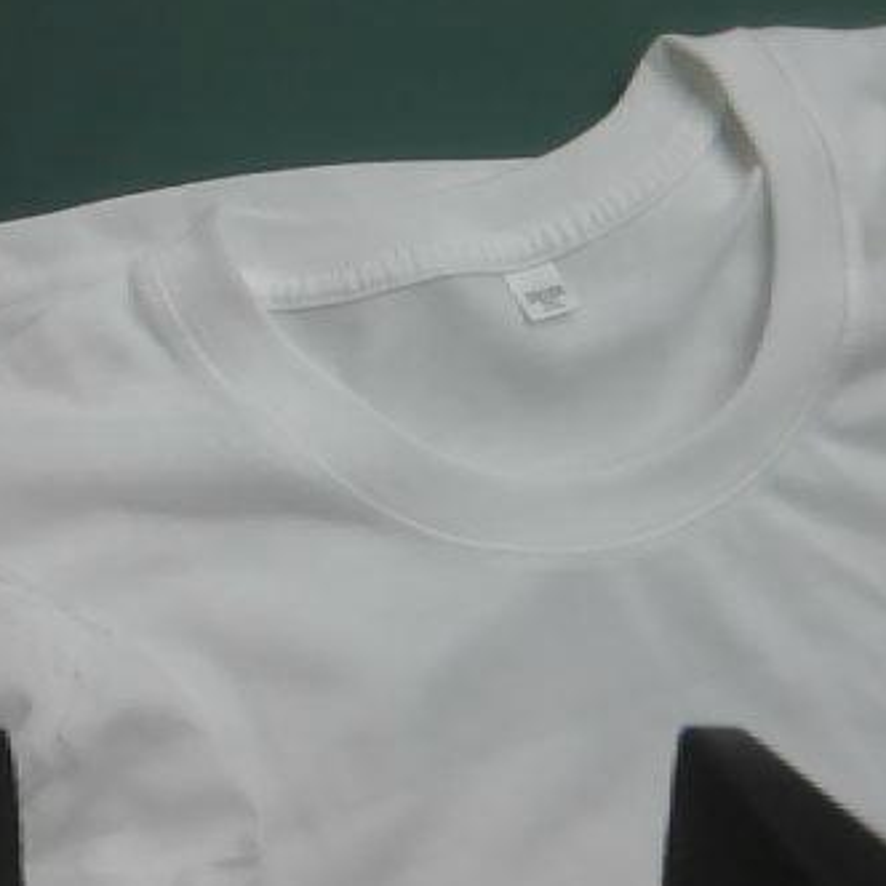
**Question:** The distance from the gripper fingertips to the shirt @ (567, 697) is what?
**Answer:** approx 8in

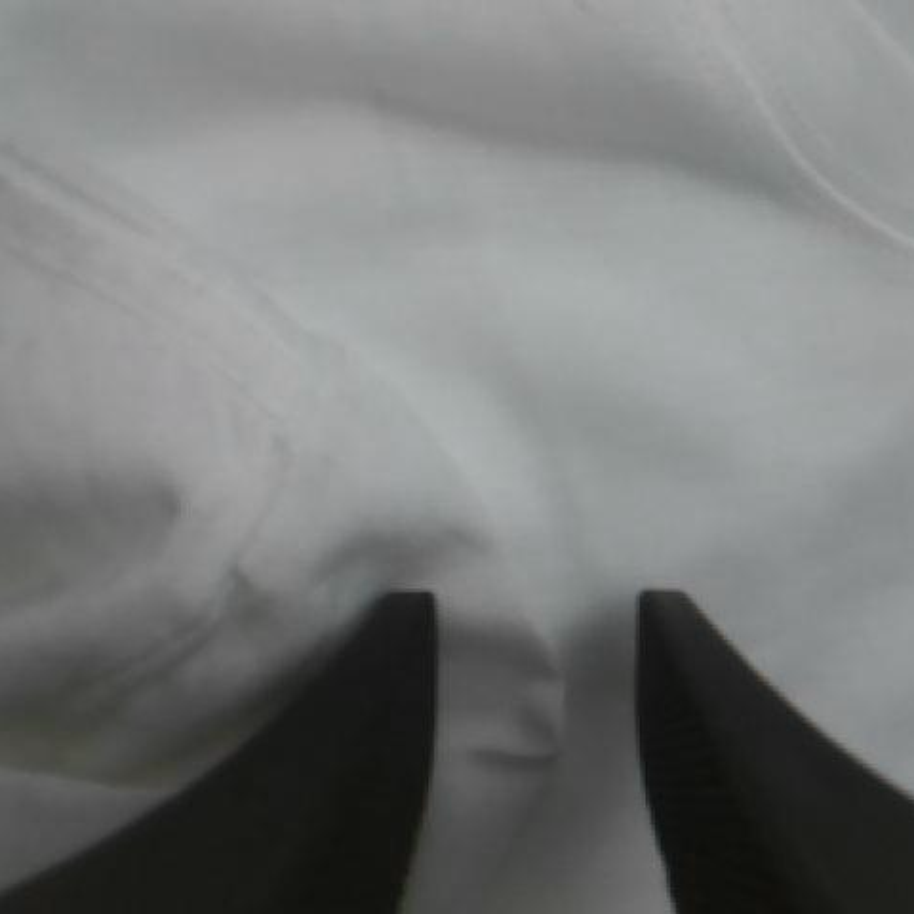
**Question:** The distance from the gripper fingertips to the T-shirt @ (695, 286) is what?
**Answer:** approx 2in

